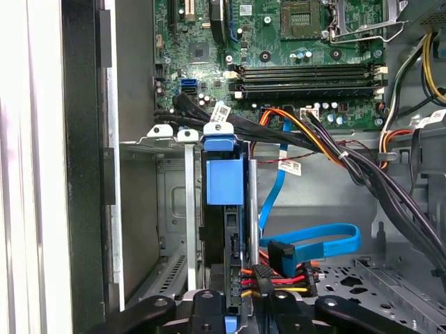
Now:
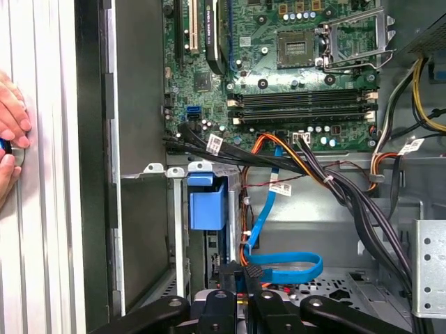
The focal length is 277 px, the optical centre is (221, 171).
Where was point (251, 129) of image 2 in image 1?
[254, 105]
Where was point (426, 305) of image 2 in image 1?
out of view
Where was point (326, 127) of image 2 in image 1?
[333, 104]
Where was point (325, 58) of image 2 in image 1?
[332, 31]
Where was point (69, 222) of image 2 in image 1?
[39, 214]
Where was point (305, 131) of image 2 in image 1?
[312, 107]
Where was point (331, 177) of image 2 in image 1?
[346, 153]
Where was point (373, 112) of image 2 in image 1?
[383, 87]
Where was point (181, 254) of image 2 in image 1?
[193, 236]
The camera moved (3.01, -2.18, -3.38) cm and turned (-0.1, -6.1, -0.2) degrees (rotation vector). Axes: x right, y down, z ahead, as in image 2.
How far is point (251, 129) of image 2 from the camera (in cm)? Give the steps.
Same point in image 1: (254, 105)
Lens distortion: small
With the camera's turn undone = (254, 105) rotated by (0.1, 6.1, 0.2) degrees = (285, 103)
Shift in x = 285 − 251 = 34 px
Pixels from centre = 285 − 221 = 64 px
Depth = (focal length × move right − pixels from centre × move ahead) / shift = (277 × 3.01 − 64 × (-3.38)) / 34 = (833.77 − (-216.32)) / 34 = 1050.09 / 34 = 30.9 cm
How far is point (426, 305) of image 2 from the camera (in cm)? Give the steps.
Same point in image 1: out of view, so can't triangulate
Depth ≈ 16.9 cm
